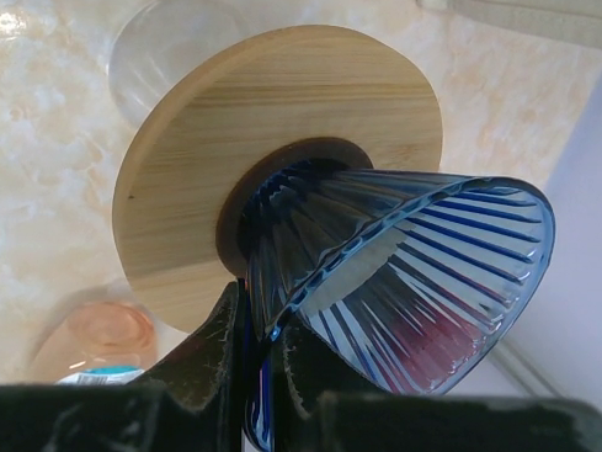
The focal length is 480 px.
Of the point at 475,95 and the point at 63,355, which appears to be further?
the point at 475,95

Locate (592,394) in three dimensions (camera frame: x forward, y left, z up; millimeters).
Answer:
(560, -329, -191)

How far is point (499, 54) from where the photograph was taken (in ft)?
1.246

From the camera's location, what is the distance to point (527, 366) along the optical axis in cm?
63.0

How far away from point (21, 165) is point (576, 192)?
51.6 centimetres

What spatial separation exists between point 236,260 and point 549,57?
0.370 m

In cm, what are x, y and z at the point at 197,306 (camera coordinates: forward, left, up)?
(16.9, 3.7, -2.8)

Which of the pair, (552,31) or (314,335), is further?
(552,31)

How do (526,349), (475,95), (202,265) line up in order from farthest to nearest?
(526,349)
(475,95)
(202,265)

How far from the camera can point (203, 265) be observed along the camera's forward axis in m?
0.159

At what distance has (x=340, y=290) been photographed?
0.179m

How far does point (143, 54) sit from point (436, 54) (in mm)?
208

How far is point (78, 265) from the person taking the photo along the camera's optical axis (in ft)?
1.010

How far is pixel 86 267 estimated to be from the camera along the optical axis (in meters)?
0.312

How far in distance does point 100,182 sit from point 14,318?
11.6 centimetres

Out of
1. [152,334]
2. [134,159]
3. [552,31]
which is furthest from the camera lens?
[152,334]

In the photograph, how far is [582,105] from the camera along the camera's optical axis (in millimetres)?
481

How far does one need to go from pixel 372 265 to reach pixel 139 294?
8.3 centimetres

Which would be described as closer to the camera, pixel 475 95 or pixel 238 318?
pixel 238 318

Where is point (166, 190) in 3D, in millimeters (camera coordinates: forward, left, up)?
(135, 38, 10)

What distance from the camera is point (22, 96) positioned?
0.231 meters

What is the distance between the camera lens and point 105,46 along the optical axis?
0.236m
